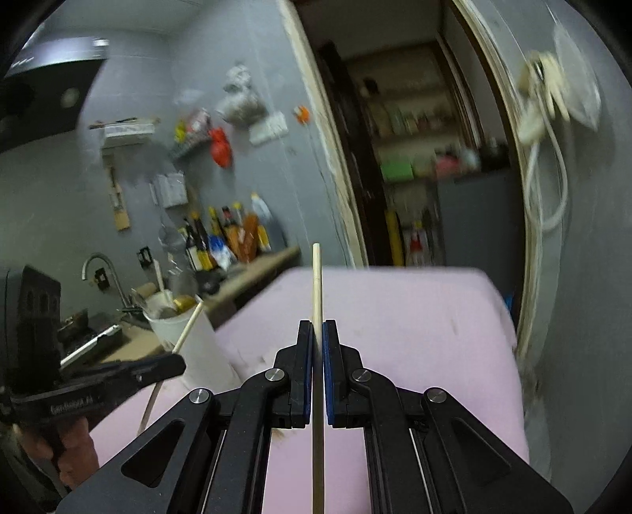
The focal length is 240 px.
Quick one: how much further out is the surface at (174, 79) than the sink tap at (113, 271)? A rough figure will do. 296 millimetres
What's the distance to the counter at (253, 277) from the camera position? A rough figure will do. 756 millimetres
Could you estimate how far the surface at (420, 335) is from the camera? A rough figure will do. 291 millimetres
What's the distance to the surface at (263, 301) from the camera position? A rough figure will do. 534 millimetres
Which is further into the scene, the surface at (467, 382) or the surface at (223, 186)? the surface at (223, 186)
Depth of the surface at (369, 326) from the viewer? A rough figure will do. 347 millimetres
